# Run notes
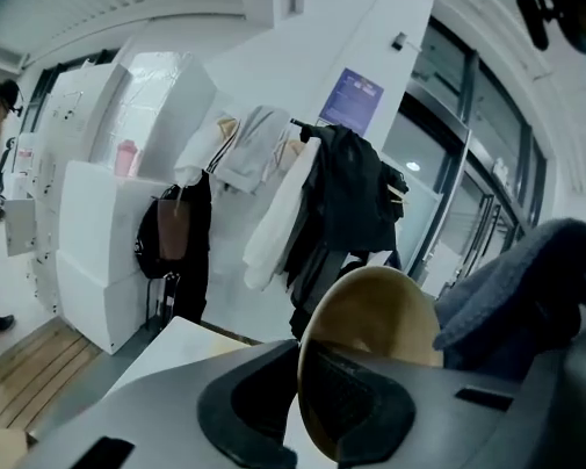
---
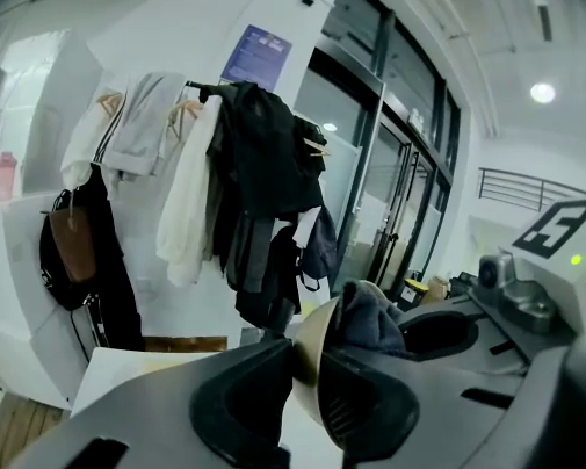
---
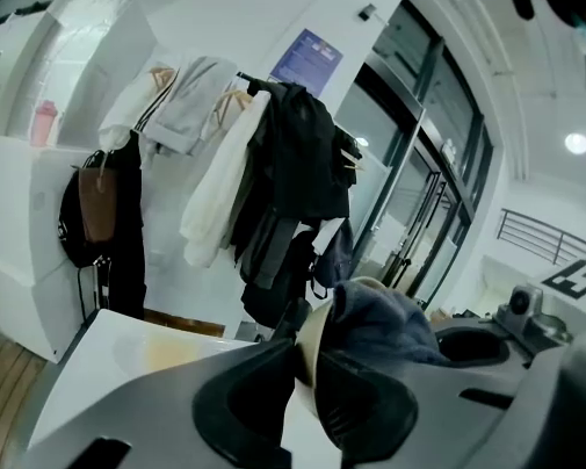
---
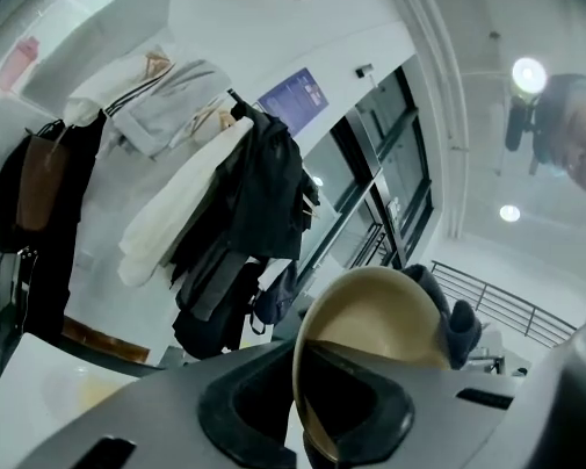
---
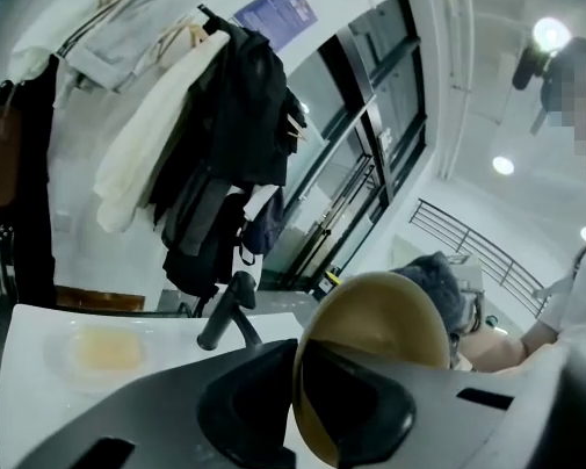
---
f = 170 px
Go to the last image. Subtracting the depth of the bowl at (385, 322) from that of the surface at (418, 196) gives 3676 mm.
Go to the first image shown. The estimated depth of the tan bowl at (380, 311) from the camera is 122 mm.
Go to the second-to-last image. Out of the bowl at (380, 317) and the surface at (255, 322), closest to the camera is the bowl at (380, 317).
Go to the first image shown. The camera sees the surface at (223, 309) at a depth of 1124 mm.
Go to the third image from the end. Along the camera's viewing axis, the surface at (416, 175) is 1754 mm out.
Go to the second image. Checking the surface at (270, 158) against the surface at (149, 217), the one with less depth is the surface at (270, 158).
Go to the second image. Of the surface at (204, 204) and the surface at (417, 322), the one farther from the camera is the surface at (204, 204).
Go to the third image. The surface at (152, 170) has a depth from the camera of 726 mm.
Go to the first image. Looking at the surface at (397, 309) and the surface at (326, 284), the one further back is the surface at (326, 284).
